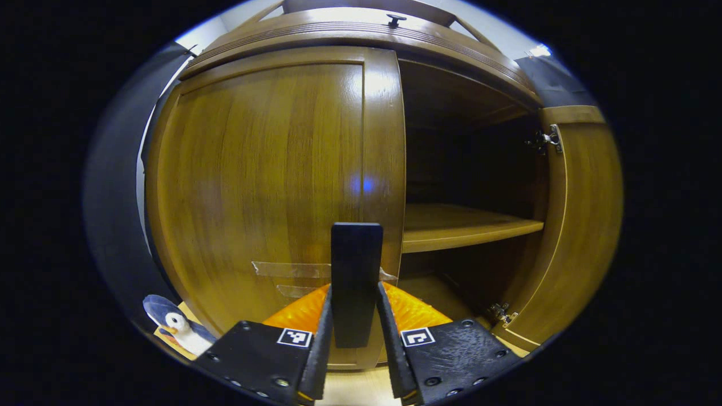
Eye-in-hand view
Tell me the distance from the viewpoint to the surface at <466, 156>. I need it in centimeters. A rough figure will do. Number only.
42
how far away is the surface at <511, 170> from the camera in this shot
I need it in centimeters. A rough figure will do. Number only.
26
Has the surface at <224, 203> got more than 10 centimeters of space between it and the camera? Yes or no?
yes
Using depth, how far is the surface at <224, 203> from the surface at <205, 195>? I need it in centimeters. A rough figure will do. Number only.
3
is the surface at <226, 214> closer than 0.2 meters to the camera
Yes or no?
yes
